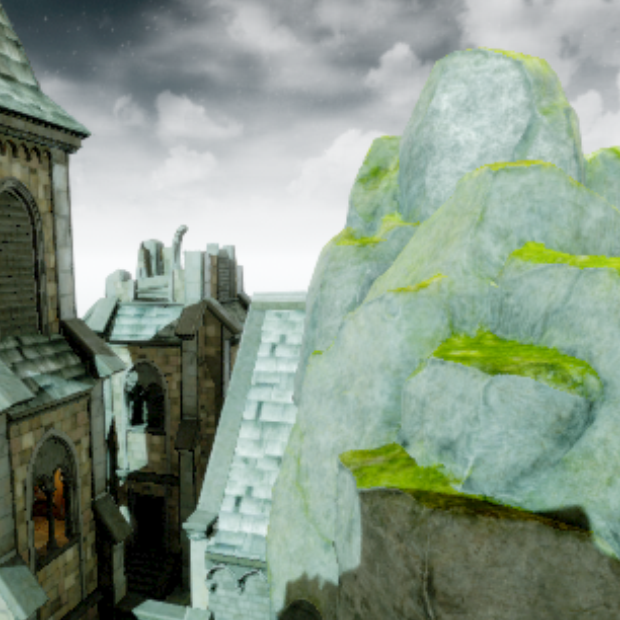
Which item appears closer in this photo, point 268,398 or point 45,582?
point 45,582

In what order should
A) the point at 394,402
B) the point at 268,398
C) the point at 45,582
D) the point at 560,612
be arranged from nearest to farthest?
the point at 560,612
the point at 394,402
the point at 45,582
the point at 268,398

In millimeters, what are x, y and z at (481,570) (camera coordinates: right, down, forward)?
(1393, 2172, 5359)

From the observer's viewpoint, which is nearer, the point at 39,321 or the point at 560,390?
the point at 560,390

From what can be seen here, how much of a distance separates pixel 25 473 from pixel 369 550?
10848 millimetres

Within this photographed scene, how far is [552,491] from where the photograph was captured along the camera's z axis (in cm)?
583

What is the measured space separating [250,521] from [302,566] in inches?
371

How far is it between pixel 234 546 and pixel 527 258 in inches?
477

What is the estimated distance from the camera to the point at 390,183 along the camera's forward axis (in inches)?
447

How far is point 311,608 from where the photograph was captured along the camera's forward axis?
7642mm

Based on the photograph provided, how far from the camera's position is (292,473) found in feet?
28.4

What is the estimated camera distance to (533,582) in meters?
5.34

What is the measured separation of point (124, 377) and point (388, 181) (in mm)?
19019

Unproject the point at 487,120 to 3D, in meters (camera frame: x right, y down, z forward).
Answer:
(2.43, -2.60, 10.16)

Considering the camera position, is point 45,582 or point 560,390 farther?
point 45,582

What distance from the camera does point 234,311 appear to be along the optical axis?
29.7 meters

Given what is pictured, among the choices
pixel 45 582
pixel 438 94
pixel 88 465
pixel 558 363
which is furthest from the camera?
pixel 88 465

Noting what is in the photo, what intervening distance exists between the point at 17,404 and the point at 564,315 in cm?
1063

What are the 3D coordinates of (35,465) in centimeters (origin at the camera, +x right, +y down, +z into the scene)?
(-662, 374, 1452)

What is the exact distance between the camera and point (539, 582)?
534 cm

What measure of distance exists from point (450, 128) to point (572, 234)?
3.40 meters

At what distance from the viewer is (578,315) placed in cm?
625

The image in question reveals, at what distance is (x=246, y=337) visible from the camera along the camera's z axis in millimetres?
20695
